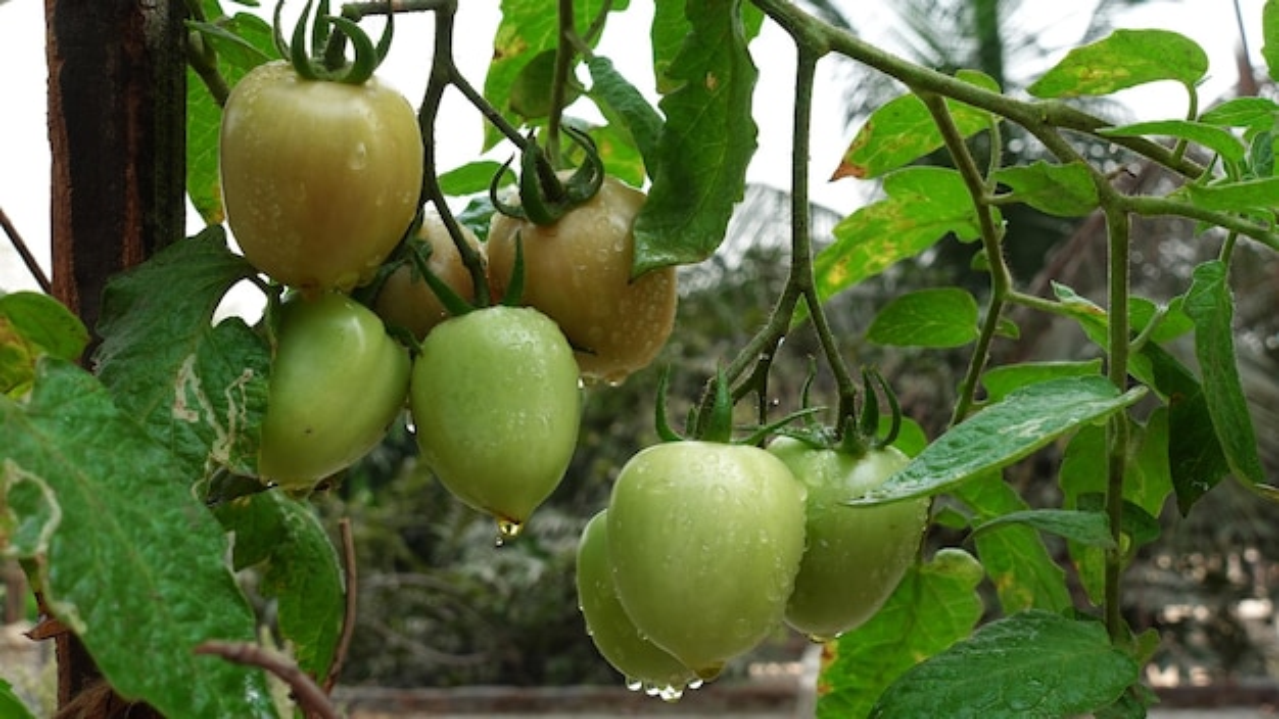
farther from lens, the thin stem at x=1118, y=421 or the green tomato at x=705, y=548: The thin stem
width across the green tomato at x=705, y=548: 0.05 m
true width of the tomato cluster at x=425, y=291: 0.12 m
object width the tomato calyx at x=548, y=182: 0.03 m
